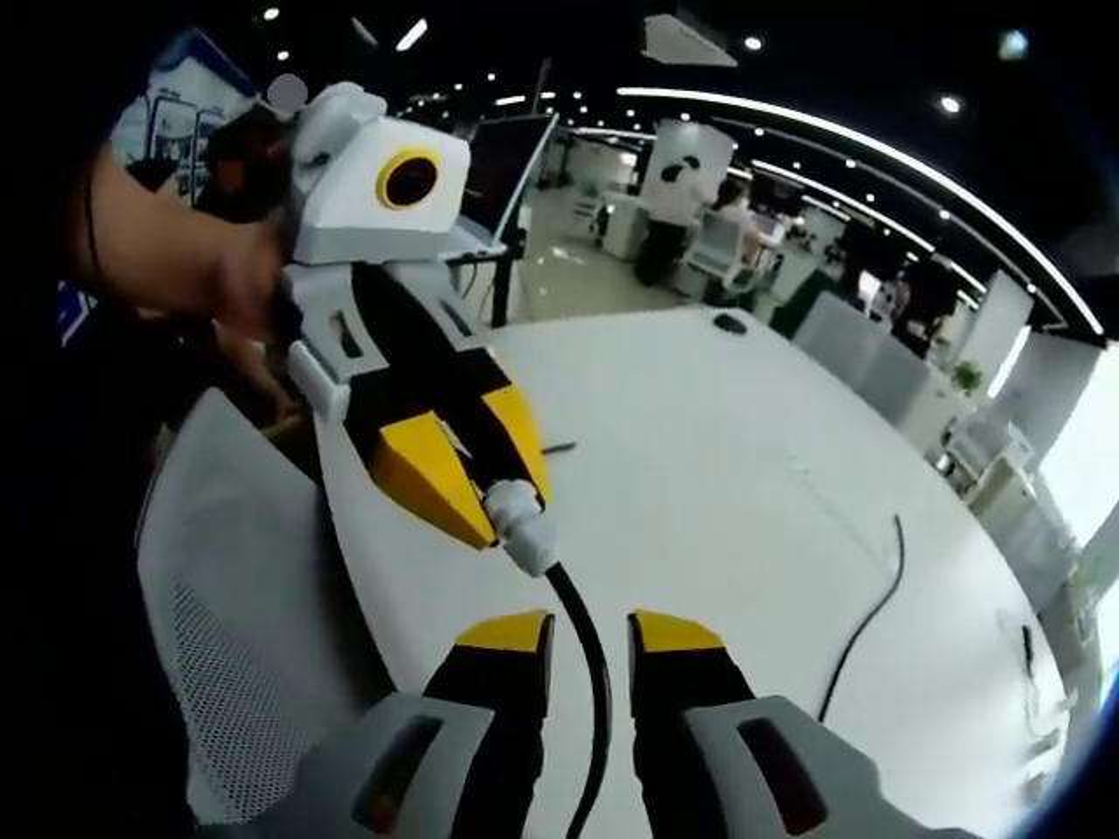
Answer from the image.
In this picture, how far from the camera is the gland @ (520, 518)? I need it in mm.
108 millimetres, roughly.
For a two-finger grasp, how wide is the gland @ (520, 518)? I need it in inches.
The gland @ (520, 518): about 0.7 inches.
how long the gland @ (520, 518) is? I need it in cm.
It comes to about 3.1 centimetres.
